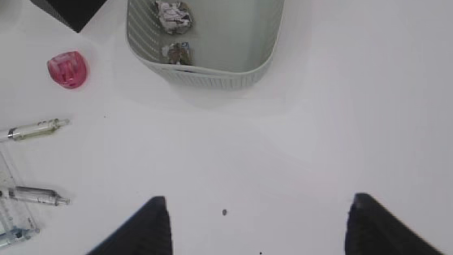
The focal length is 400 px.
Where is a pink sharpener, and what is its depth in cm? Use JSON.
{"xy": [67, 66], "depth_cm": 45.9}
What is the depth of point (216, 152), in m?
0.457
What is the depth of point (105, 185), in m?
0.446
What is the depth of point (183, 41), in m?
0.480
